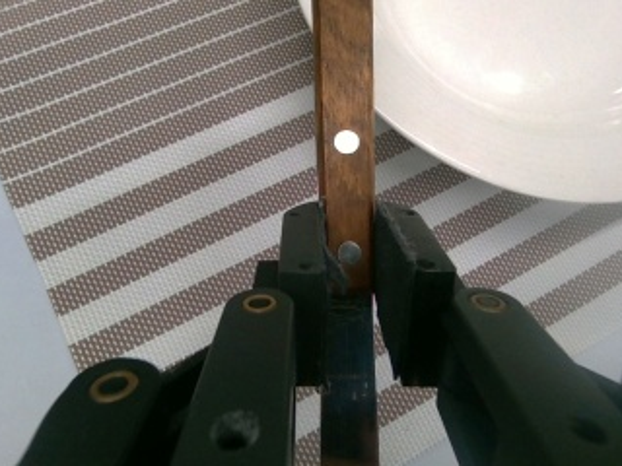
| depth of the surface at (x=527, y=199) | 18.1 cm |
| real distance the riveted wooden handle @ (x=345, y=117) to the empty white plate @ (x=552, y=88) | 13.8 cm |
| true distance the striped placemat @ (x=135, y=146) to the surface at (x=49, y=41) | 6.2 cm |
